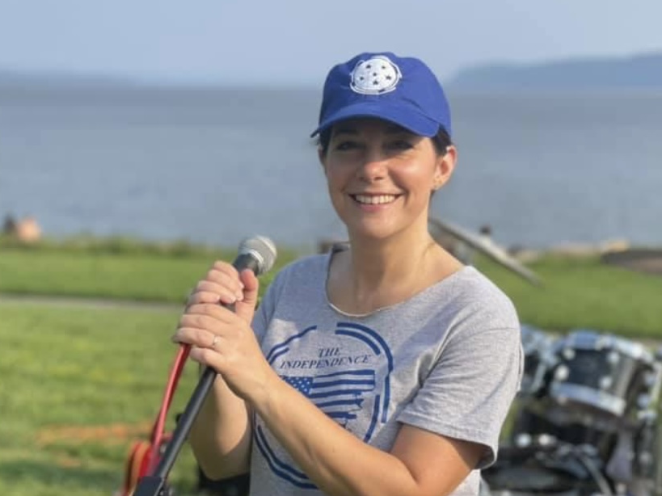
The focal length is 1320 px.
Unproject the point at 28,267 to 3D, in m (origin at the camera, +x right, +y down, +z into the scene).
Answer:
(-4.33, 0.28, 19.01)

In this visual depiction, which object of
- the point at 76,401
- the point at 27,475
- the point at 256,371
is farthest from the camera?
the point at 76,401

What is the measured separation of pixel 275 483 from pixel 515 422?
5102mm

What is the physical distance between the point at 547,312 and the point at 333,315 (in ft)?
42.0

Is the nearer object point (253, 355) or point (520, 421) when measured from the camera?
point (253, 355)

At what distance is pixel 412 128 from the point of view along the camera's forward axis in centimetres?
242

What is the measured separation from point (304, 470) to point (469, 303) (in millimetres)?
444

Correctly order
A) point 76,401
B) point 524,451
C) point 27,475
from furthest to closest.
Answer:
point 76,401 > point 27,475 > point 524,451

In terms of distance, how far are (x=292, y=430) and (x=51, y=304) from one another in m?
13.6

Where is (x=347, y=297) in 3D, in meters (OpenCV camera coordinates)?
(0.03, 0.10, 2.57)

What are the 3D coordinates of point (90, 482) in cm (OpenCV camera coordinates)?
(-144, 141, 797)

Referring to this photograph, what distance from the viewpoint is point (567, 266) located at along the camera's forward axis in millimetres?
21780

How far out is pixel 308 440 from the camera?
224cm

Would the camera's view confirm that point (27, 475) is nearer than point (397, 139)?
No

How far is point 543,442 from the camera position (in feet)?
21.1

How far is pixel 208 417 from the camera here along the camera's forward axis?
2560 mm

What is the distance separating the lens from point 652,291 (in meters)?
18.2

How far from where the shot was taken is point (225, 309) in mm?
2225

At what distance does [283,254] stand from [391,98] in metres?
18.0

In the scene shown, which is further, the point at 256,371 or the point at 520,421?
the point at 520,421

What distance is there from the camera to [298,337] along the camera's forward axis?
2574 mm

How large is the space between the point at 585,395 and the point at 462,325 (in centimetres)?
436

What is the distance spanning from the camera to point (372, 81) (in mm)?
2444
